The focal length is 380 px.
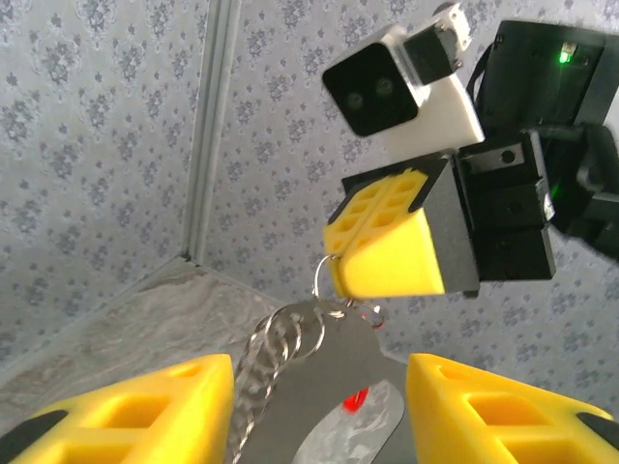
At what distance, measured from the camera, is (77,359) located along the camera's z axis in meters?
0.59

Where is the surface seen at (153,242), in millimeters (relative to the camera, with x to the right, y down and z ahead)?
(-339, 20, 797)

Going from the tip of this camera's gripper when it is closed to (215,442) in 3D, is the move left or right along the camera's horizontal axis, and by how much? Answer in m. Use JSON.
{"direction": "left", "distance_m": 0.023}

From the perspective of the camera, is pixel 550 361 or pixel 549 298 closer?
pixel 549 298

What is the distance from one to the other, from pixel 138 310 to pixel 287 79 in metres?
0.52

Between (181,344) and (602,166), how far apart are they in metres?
0.65

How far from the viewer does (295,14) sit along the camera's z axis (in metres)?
0.66

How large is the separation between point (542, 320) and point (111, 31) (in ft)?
2.82

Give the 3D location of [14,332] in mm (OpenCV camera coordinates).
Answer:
(-442, 147, 554)

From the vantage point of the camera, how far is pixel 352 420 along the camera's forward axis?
62.7 cm

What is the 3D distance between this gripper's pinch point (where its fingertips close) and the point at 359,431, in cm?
60.1

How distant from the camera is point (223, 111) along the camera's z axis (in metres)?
0.78

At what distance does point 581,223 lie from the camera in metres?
0.23

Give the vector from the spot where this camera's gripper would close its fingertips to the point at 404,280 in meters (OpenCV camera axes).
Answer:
(0.032, -0.017, 0.049)

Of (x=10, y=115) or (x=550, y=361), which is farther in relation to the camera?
(x=550, y=361)

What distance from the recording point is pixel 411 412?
9.1 cm

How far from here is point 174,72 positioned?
2.156 ft

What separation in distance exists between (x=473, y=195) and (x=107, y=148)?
0.58 meters

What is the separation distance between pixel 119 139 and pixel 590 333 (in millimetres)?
892

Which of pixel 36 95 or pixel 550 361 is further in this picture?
pixel 550 361

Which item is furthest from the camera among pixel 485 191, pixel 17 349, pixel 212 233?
pixel 212 233

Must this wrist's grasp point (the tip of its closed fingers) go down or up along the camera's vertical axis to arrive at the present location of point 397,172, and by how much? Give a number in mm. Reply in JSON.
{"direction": "up", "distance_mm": 65}

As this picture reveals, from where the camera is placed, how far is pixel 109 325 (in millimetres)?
666

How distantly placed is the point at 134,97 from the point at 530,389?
2.171 ft

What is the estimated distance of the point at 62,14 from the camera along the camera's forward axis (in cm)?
44.3

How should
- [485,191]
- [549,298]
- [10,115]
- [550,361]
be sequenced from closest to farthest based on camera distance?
[485,191] < [10,115] < [549,298] < [550,361]

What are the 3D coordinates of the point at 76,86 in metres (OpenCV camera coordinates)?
(-0.313, -0.193, 0.495)
